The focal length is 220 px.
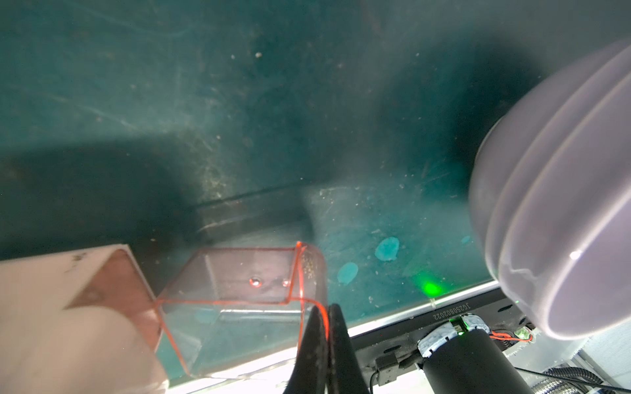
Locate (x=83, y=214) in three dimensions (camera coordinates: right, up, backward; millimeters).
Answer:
(-92, -7, -86)

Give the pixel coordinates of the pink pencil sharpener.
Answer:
(68, 324)

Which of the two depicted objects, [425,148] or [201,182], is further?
[425,148]

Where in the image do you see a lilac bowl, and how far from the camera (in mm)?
(553, 204), 63 mm

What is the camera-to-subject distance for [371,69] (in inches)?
3.48

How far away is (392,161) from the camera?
0.364ft

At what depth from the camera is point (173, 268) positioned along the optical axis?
0.108 metres

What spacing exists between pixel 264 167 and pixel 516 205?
0.093 metres

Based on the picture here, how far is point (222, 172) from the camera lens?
0.093m

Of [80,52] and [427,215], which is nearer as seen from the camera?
[80,52]

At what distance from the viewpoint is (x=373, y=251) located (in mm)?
139

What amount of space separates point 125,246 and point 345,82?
0.360 ft

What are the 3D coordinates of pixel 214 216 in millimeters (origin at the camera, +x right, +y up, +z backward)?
(-47, -9, -101)

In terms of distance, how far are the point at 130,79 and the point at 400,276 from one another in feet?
0.571

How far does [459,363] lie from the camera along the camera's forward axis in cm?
17.1

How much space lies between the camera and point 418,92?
0.098 m

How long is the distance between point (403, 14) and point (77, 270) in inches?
5.70

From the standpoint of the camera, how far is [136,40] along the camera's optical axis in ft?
0.222
